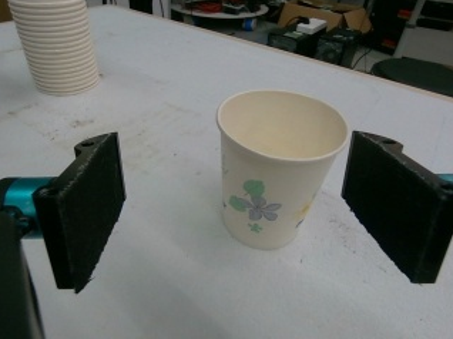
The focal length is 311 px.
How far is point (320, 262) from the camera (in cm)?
19.1
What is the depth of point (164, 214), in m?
0.215
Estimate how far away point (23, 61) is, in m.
0.415
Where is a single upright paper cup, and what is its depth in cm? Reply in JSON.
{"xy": [281, 171], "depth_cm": 14.6}
